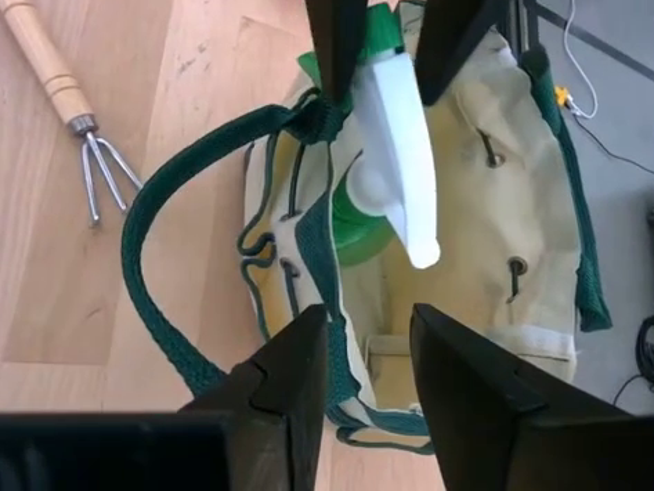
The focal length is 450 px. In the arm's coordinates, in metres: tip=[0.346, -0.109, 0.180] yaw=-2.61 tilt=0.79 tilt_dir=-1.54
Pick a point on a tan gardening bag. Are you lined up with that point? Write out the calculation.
Tan gardening bag: at (487, 201)
Spot straight below the gripper: (208, 361)
Offset right in the picture ~ 0.115 m
Offset up in the picture ~ 0.079 m
Picture right, in the arm's axes = (cos(yaw), sin(yaw)) = (cos(-2.61), sin(-2.61)) = (-0.862, -0.507)
Picture up, in the arm's axes = (-sin(yaw), cos(yaw)) = (0.507, -0.862)
Move = offset right * picture right + offset up * picture up = 0.115 * (-0.862, -0.507) + 0.079 * (0.507, -0.862) = (-0.059, -0.126) m
Goal = tip + move = (0.346, -0.109) + (-0.059, -0.126) = (0.287, -0.235) m
Length of the move = sqrt((-0.059)**2 + (-0.126)**2) = 0.139 m
Lined up (within 0.02 m)? 0.139 >= 0.02, so no
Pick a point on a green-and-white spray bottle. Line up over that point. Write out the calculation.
Green-and-white spray bottle: at (393, 147)
Spot straight below the gripper: (208, 361)
Offset right in the picture ~ 0.020 m
Offset up in the picture ~ 0.059 m
Picture right, in the arm's axes = (cos(yaw), sin(yaw)) = (cos(-2.61), sin(-2.61)) = (-0.862, -0.507)
Picture up, in the arm's axes = (-sin(yaw), cos(yaw)) = (0.507, -0.862)
Move = offset right * picture right + offset up * picture up = 0.020 * (-0.862, -0.507) + 0.059 * (0.507, -0.862) = (0.013, -0.061) m
Goal = tip + move = (0.346, -0.109) + (0.013, -0.061) = (0.359, -0.170) m
Length of the move = sqrt(0.013**2 + (-0.061)**2) = 0.062 m
Already lined up (within 0.02 m)? 0.062 >= 0.02, so no
